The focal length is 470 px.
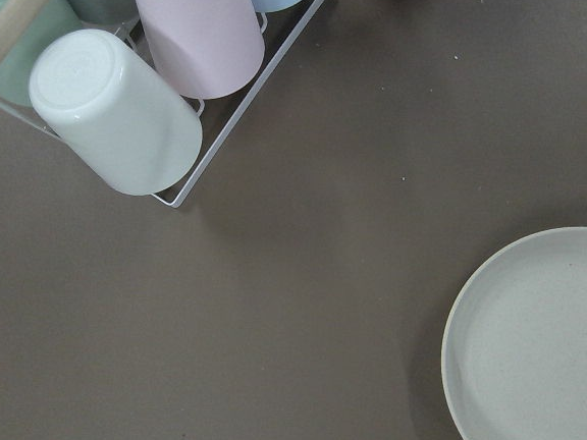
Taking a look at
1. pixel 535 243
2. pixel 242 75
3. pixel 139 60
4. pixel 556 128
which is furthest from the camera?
pixel 556 128

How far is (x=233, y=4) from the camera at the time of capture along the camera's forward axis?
0.270 meters

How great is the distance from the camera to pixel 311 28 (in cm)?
40.7

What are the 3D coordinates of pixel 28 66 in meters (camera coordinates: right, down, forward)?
(-0.162, -0.094, 0.289)

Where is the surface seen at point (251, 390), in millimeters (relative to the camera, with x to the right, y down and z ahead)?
(-33, 134, 373)

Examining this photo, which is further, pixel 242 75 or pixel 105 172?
pixel 242 75

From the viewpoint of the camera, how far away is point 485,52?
0.392 meters

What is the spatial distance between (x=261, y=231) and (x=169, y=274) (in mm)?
83

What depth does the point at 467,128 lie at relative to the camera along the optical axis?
15.19 inches

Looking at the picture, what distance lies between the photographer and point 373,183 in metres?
0.386

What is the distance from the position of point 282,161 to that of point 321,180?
0.036 meters

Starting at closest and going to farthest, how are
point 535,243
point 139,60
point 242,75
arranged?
point 139,60 → point 242,75 → point 535,243

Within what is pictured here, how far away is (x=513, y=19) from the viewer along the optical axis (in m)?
0.394

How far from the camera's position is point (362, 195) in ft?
1.265

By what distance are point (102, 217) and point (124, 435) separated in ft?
0.581

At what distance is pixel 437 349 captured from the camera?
1.203 ft

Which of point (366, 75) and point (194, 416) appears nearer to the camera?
point (194, 416)

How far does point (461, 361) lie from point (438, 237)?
0.312 feet

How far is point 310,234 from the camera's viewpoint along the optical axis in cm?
38.5

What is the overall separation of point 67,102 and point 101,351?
227 millimetres

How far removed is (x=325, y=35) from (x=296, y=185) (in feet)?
0.438

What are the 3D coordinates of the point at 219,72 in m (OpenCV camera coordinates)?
(-0.046, -0.092, 0.295)
